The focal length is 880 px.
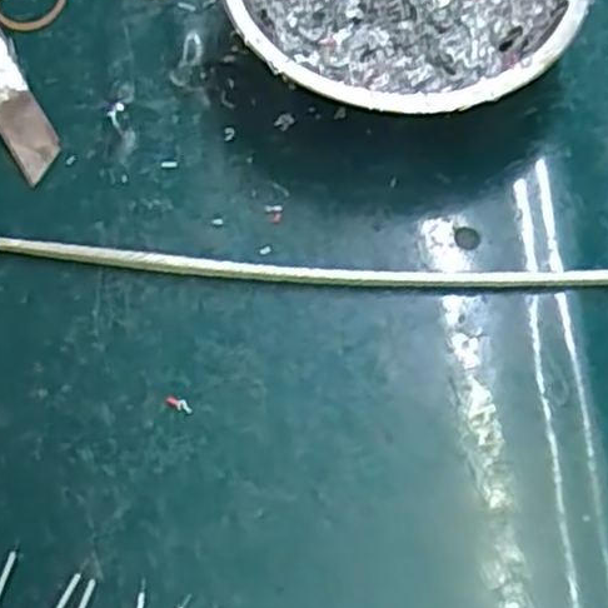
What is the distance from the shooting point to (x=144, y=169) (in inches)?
12.59

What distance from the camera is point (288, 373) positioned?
0.289m

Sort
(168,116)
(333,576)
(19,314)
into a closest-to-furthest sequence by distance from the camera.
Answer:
(333,576) → (19,314) → (168,116)

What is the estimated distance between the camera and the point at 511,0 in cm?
32.8

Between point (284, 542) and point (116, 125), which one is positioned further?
point (116, 125)

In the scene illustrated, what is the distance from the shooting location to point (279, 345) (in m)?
0.293

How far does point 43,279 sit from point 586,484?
18.7 centimetres

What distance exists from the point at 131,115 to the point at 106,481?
138 millimetres

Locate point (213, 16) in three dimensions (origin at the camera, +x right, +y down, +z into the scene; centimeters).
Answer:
(-3.7, -11.6, 34.8)

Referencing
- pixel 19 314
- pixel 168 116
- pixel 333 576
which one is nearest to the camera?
pixel 333 576

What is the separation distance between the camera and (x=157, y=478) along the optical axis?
278 millimetres

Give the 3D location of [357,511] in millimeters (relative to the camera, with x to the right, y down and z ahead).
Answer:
(16, 62, 273)

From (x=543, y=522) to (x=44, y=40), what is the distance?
0.258 meters

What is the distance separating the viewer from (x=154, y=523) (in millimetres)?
272

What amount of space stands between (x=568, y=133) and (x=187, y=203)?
14.1 centimetres

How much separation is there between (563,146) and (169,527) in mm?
189

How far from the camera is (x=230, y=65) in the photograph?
1.123ft

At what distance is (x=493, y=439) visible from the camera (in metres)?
0.278

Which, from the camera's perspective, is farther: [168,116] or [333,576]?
[168,116]

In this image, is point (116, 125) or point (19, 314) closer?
point (19, 314)

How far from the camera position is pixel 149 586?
0.262 m

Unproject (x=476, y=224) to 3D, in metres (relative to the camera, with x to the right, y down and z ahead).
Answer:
(0.059, -0.028, 0.308)

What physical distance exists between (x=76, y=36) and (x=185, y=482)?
7.31 inches
